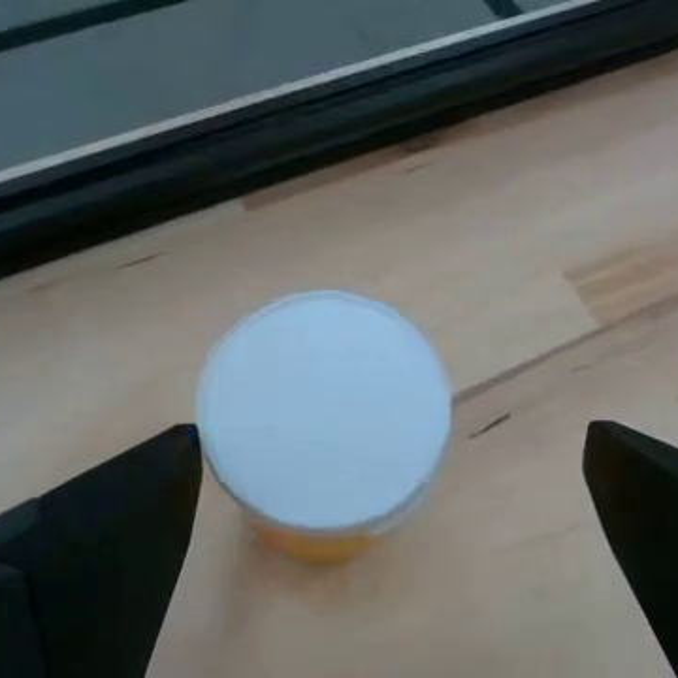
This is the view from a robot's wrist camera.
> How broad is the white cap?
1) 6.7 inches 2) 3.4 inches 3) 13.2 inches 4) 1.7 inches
4
